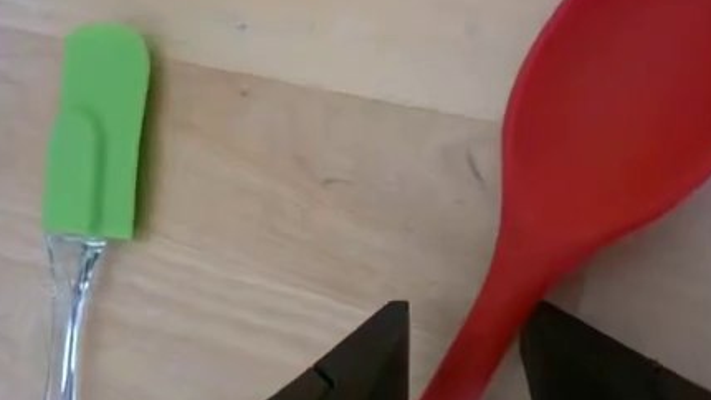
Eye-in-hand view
**how far up or down should you move the gripper, in its own frame, to line up on the lime-green spatula located at (96,136)?
(a) down: 29 mm
(b) up: 29 mm**
(b) up: 29 mm

**How much higher or lower than the tool line is the red spoon located at (610,161), as seen by the wrist camera?
(a) down: 36 mm
(b) up: 36 mm**
(b) up: 36 mm

**How far should the end effector advance along its axis to be level with the lime-green spatula located at (96,136)?
(a) 44 mm
(b) 120 mm
(c) 73 mm**
(a) 44 mm

**Gripper needs to go left or right to reach the red spoon located at (610,161)?
(a) left
(b) right**
(b) right

